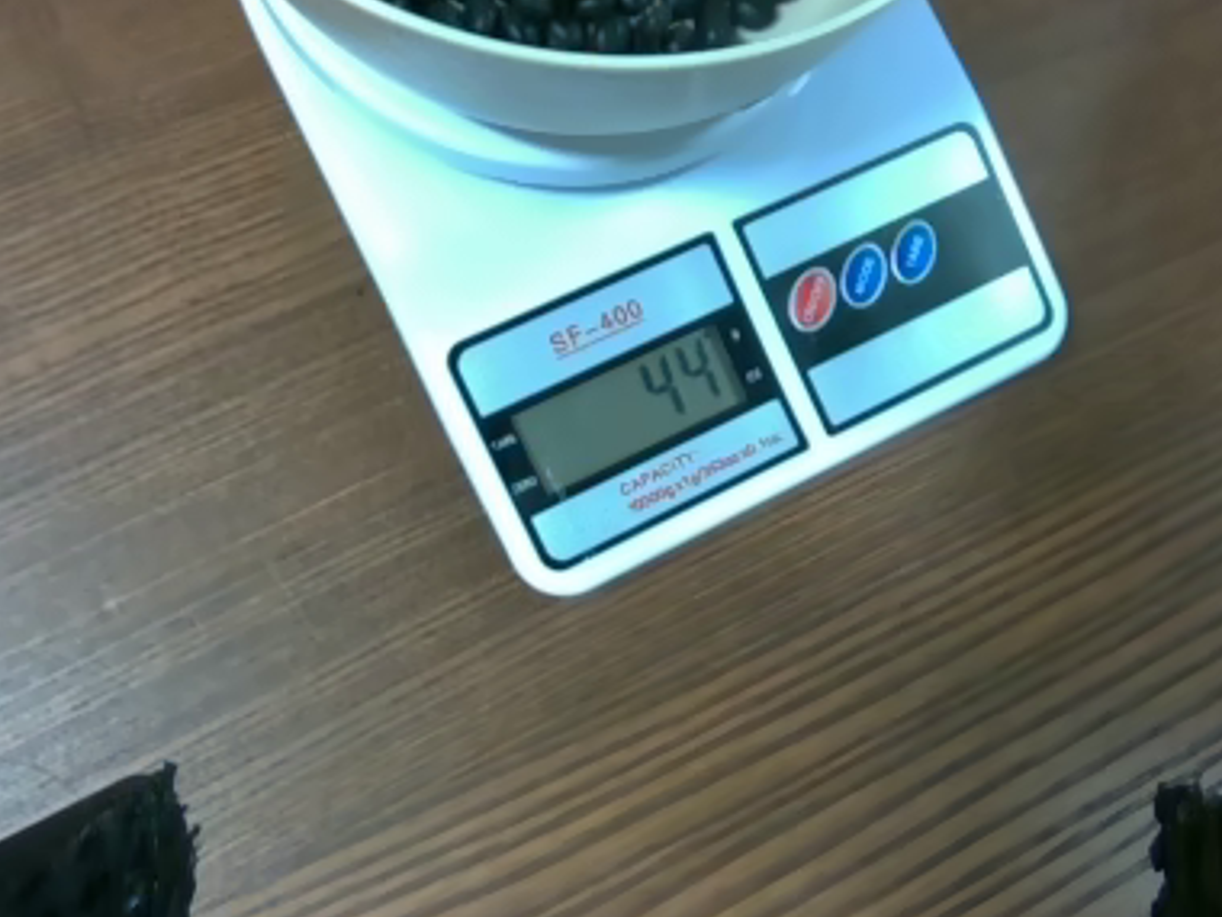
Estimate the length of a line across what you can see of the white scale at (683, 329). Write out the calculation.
Actual size ≈ 14.9 cm
Edges: (380, 286), (933, 20)
Apparent size = √((933 − 380)² + (286 − 20)²) = 614 px
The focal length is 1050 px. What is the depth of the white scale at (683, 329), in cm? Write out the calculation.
Depth = focal length × actual size ÷ apparent size = 1050 × 14.9 ÷ 614 = 25.5 cm
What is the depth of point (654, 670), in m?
0.25
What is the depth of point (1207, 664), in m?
0.28
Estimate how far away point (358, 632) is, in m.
0.24
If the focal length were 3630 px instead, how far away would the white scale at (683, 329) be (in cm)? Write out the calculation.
Depth = focal length × actual size ÷ apparent size = 3630 × 14.9 ÷ 614 = 88.1 cm
